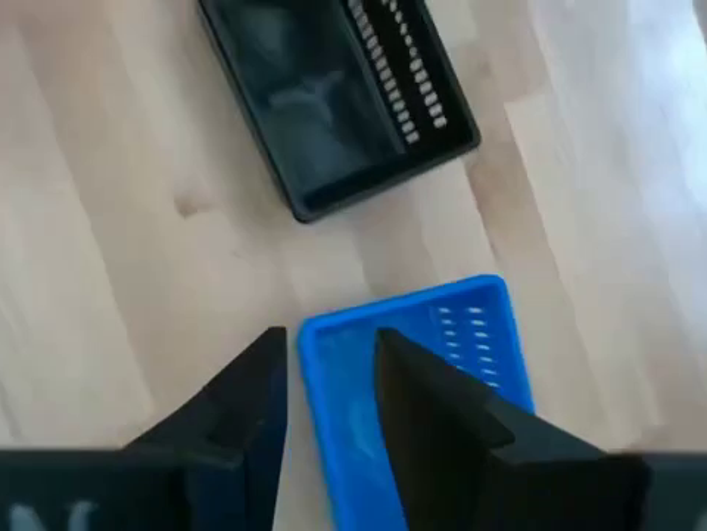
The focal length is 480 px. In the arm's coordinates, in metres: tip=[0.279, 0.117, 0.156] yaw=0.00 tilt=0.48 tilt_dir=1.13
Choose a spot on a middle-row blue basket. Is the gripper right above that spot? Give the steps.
Middle-row blue basket: pixel (351, 387)
Where the gripper would land: (247, 319)
Offset right in the picture: about 0.063 m
Offset up in the picture: about -0.041 m
Picture right, in the arm's axes = (cos(yaw), sin(yaw)) = (cos(0.00), sin(0.00)) = (1.000, 0.000)
Picture up, in the arm's axes = (-sin(yaw), cos(yaw)) = (0.000, 1.000)
Move = offset right * picture right + offset up * picture up = 0.063 * (1.000, 0.000) + (-0.041) * (0.000, 1.000) = (0.063, -0.041) m
Goal = tip + move = (0.279, 0.117) + (0.063, -0.041) = (0.342, 0.076) m
Length of the move = sqrt(0.063^2 + (-0.041)^2) = 0.075 m
Lined up (within 0.02 m)? 0.075 >= 0.02, so no
